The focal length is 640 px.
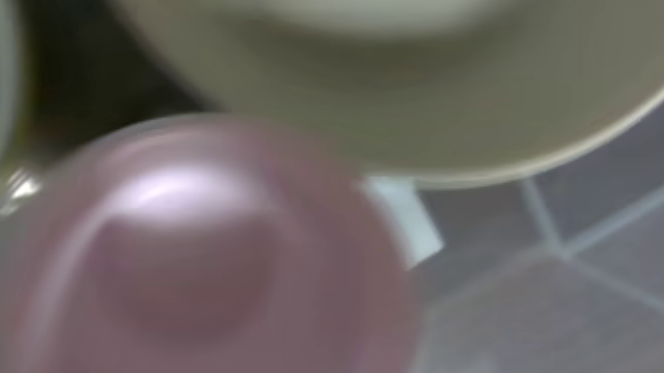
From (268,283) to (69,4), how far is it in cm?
14.4

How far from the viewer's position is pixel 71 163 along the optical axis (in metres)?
0.10

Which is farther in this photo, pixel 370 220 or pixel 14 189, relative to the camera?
pixel 14 189

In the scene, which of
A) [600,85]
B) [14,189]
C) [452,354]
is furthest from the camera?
[452,354]

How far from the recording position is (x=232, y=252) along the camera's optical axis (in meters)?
0.12

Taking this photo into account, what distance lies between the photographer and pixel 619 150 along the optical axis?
0.27 metres

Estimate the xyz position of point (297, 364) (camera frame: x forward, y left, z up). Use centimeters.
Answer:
(12.3, 0.7, -3.5)

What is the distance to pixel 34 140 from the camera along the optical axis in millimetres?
214

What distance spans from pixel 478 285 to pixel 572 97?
106 mm

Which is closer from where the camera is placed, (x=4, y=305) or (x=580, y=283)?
(x=4, y=305)

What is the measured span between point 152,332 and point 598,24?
142 mm

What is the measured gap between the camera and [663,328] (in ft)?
0.91

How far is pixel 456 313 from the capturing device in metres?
0.25

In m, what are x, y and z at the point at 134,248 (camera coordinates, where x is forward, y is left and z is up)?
(0.117, 0.037, -0.012)

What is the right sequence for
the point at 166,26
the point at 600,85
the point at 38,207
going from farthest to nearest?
the point at 600,85, the point at 166,26, the point at 38,207

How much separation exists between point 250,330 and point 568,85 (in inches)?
4.18

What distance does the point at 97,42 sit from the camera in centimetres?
21.8

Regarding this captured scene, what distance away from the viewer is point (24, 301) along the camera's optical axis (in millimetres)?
106

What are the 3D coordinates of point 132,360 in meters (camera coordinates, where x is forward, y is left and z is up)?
(0.118, 0.039, -0.034)

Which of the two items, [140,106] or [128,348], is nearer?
[128,348]

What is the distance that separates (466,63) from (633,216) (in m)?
0.12

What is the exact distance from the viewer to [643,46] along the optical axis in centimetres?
16.7

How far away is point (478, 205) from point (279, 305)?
146 mm
